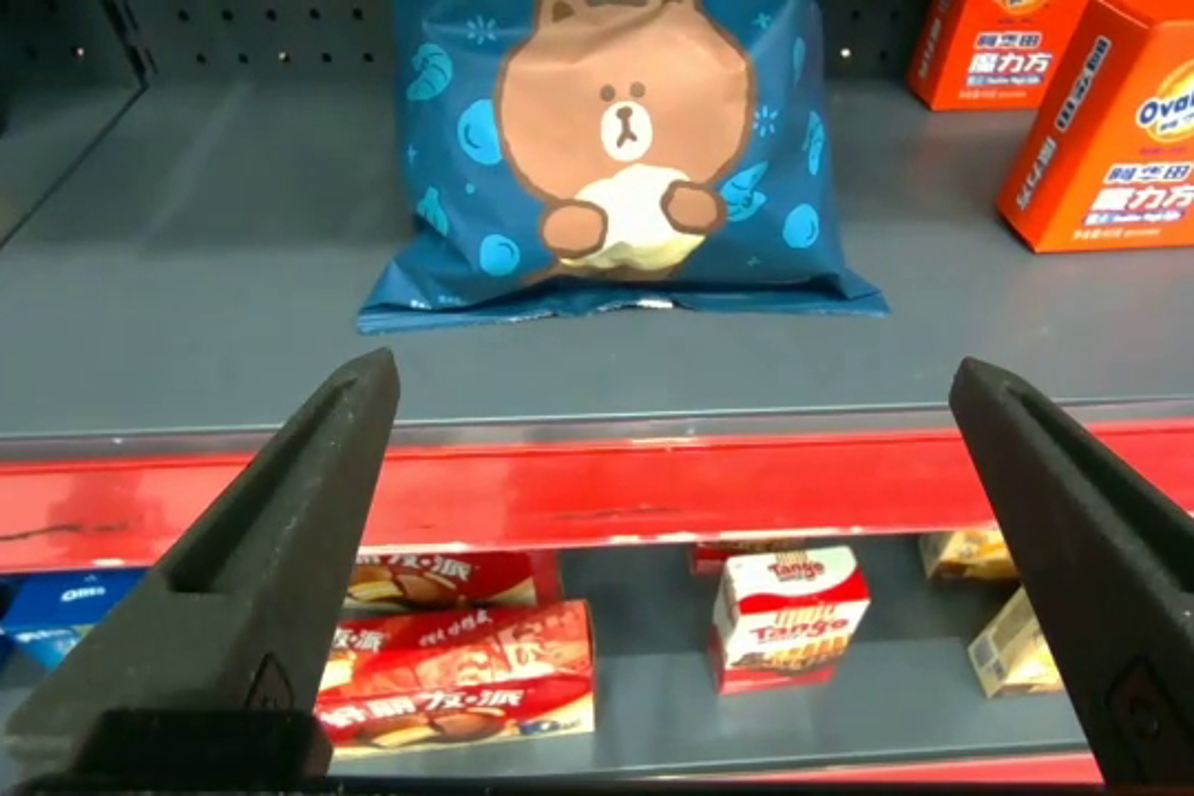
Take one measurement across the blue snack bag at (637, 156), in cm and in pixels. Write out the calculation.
Real span ≈ 15.8 cm
Opposite edges: (403, 166), (828, 149)
Apparent span = √((828 − 403)² + (166 − 149)²) = 425 px
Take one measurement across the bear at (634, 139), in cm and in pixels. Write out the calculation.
Real span ≈ 8.5 cm
Opposite edges: (500, 139), (748, 139)
Apparent span = 748 − 500 = 248 px
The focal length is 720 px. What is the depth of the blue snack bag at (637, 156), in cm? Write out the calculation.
Depth = focal length × real span / apparent span = 720 × 15.8 / 425 = 26.8 cm
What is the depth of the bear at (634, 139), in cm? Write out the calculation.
Depth = focal length × real span / apparent span = 720 × 8.5 / 248 = 24.7 cm
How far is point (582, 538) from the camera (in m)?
0.266
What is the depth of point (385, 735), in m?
0.523
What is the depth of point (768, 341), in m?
0.286
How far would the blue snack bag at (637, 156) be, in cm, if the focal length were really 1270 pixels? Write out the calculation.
Depth = focal length × real span / apparent span = 1270 × 15.8 / 425 = 47.2 cm
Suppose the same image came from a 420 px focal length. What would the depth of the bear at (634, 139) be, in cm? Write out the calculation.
Depth = focal length × real span / apparent span = 420 × 8.5 / 248 = 14.4 cm
